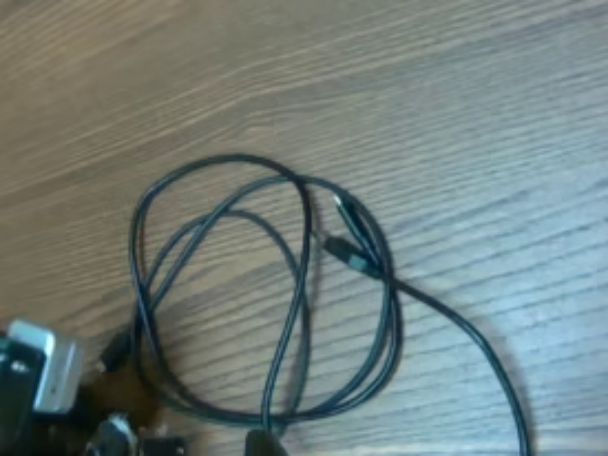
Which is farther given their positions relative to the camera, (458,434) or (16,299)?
(16,299)

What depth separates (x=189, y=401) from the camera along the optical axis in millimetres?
452

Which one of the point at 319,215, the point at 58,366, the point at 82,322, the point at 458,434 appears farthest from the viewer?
the point at 82,322

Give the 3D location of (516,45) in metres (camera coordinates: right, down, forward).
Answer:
(0.115, -0.101, 0.412)

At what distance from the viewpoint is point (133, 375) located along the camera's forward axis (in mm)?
470

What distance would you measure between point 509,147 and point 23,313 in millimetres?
352

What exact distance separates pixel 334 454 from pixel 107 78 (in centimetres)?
30.4

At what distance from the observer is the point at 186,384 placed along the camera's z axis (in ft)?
1.495

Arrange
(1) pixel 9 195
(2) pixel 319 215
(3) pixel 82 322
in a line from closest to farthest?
(2) pixel 319 215, (3) pixel 82 322, (1) pixel 9 195

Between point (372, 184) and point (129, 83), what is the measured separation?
19.8 centimetres

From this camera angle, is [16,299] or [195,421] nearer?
[195,421]

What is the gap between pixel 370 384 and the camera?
41.6cm

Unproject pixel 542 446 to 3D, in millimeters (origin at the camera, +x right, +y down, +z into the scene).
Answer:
(117, 108, 381)

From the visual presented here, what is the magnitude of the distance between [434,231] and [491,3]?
13.4 cm

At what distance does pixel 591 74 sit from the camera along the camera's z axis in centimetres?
39.7

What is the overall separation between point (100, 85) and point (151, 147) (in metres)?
0.071

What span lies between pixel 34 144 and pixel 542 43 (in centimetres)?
36.0

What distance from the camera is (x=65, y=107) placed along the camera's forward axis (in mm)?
525

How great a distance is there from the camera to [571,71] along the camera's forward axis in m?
0.401

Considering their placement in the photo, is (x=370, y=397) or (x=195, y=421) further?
(x=195, y=421)

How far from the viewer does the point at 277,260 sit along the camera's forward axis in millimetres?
445

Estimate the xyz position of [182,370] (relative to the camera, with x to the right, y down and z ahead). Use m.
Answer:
(-0.079, 0.091, 0.458)

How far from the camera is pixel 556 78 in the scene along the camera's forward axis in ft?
1.323
